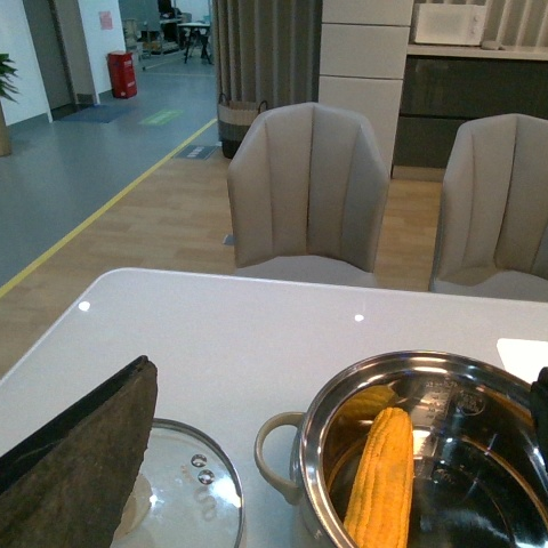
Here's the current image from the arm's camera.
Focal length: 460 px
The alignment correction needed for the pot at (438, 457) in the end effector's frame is 12.6 cm right and 29.9 cm down.
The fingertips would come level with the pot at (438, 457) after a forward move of 21.7 cm.
